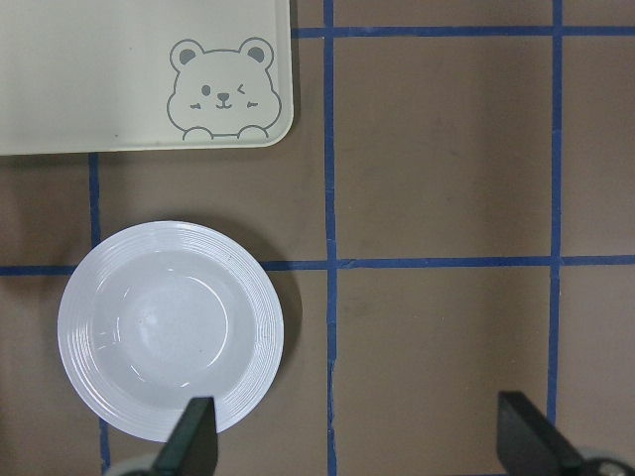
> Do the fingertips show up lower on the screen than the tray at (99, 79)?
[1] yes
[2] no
[1]
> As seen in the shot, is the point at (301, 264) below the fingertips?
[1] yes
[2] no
[2]
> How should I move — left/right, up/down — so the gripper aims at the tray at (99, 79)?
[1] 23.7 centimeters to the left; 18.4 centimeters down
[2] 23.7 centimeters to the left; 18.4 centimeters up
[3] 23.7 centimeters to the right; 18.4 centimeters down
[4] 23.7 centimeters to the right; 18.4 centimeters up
[2]
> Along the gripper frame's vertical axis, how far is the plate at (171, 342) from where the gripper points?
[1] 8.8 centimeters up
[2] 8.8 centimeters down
[2]
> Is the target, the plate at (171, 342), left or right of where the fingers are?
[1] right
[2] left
[2]
